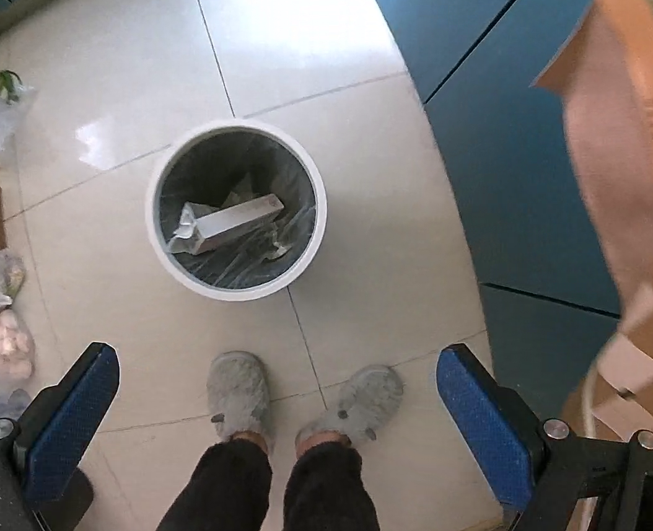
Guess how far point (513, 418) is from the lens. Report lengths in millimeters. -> 80 millimeters or so.
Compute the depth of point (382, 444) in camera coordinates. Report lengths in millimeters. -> Maybe 785 millimeters.
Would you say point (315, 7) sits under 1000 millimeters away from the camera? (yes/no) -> yes
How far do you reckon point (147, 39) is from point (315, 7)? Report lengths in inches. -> That's roughly 15.6 inches.
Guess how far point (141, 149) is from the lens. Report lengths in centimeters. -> About 72.7 centimeters.
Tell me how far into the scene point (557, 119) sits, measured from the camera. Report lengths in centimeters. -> It's 31.3 centimeters away.
